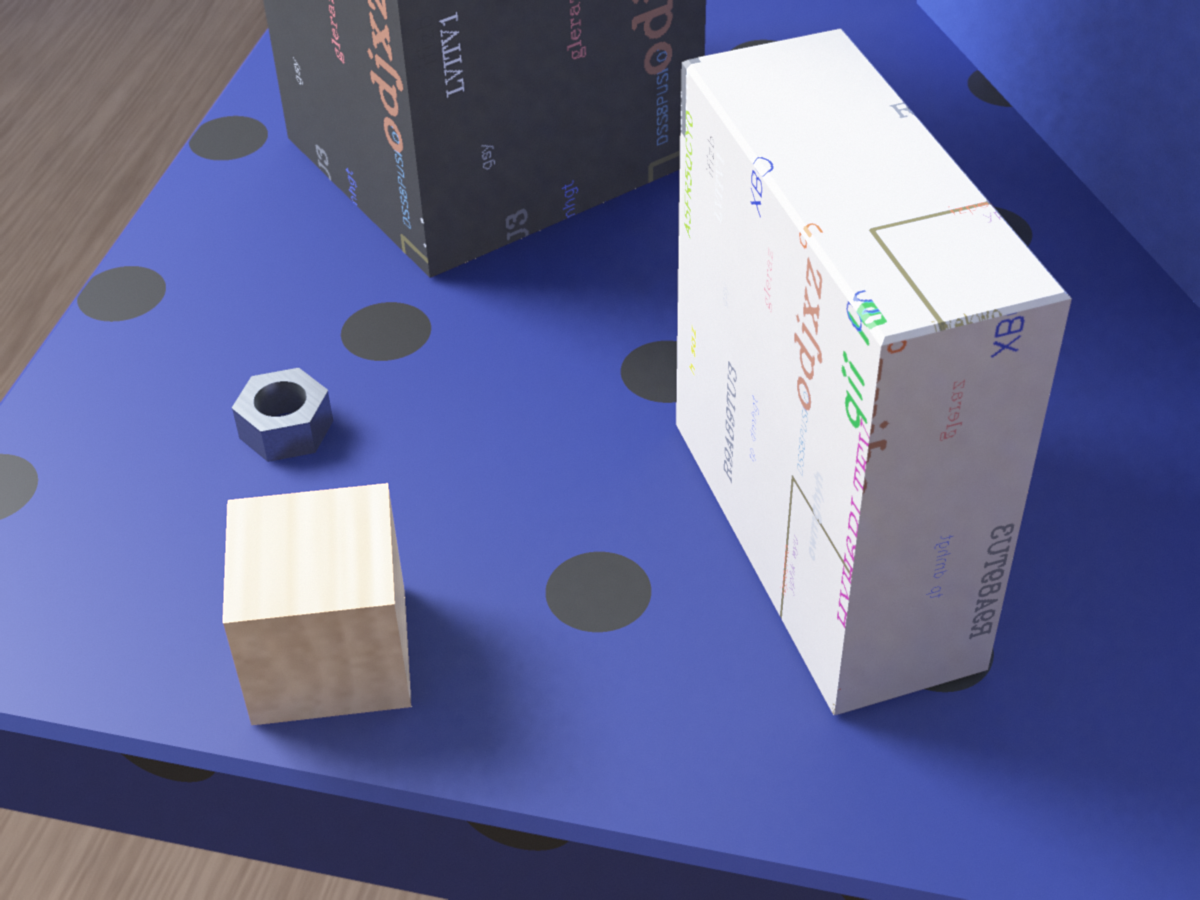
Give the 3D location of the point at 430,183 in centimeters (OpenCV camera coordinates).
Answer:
(-3.5, -5.5, 34.7)

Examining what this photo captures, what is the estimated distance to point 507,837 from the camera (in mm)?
270

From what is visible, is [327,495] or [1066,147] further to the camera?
[1066,147]

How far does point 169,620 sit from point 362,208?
4.72 inches

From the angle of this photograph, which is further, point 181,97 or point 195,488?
point 181,97

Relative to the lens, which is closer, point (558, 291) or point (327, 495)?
point (327, 495)

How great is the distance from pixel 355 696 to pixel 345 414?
74 mm

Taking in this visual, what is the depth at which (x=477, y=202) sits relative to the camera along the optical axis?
0.358 meters

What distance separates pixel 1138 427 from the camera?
0.327m

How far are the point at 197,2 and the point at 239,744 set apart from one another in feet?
5.868

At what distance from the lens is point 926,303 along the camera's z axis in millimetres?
227

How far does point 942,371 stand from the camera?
0.752 feet

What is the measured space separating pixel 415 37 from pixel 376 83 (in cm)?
2.1

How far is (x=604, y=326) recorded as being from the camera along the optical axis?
0.351 m

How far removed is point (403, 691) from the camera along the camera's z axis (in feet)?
0.917

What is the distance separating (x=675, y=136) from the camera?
0.382m

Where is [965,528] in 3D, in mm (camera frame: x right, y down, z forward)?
(55, 12, 255)
